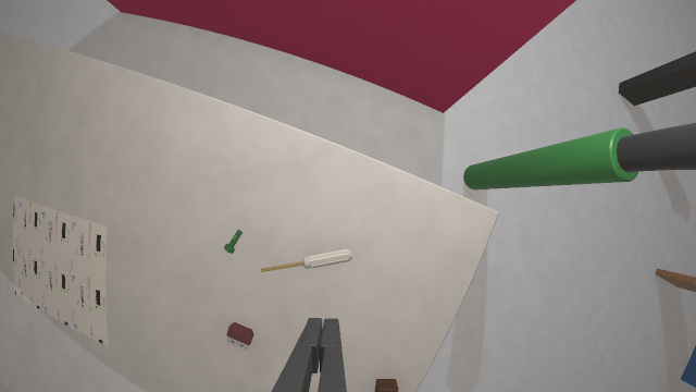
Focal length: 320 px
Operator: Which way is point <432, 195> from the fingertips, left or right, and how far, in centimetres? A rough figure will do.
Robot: It's 12 cm to the right.
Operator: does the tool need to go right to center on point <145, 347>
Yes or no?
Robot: No.
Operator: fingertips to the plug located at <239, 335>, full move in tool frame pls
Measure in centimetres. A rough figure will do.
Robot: Move the gripper 13 cm to the left, 13 cm down and 25 cm forward.
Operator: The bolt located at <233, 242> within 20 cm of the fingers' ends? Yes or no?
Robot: No.
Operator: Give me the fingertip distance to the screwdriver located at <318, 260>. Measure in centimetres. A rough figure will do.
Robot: Around 25 cm, I'd say.
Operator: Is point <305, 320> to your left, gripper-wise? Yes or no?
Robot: Yes.
